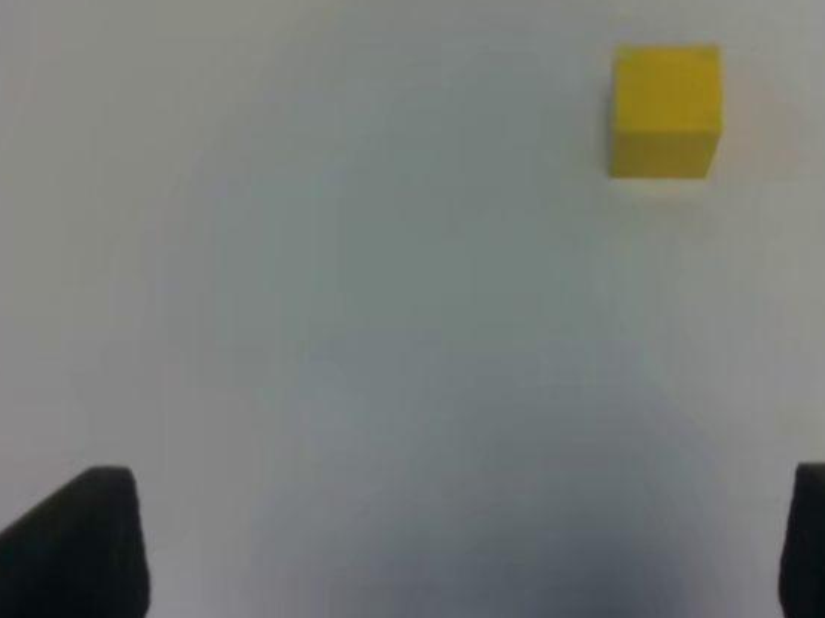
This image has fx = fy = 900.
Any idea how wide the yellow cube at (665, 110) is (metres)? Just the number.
0.041
